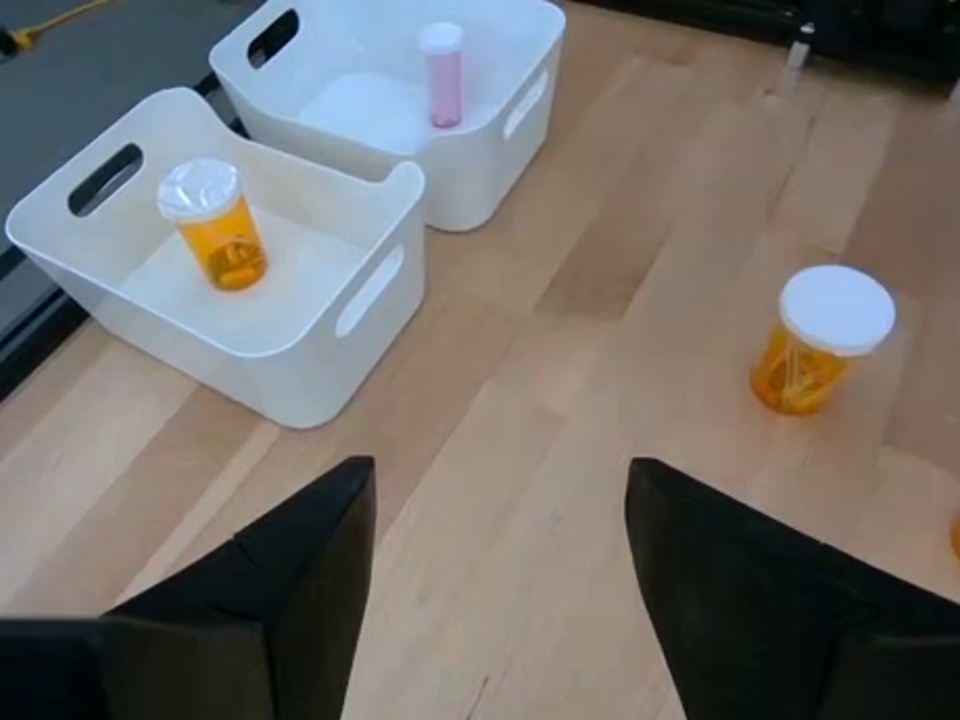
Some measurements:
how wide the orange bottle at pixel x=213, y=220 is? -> approx. 4.0 cm
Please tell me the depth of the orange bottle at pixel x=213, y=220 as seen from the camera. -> approx. 36.1 cm
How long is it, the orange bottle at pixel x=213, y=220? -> approx. 7.6 cm
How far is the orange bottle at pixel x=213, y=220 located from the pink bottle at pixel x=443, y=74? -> approx. 19.2 cm
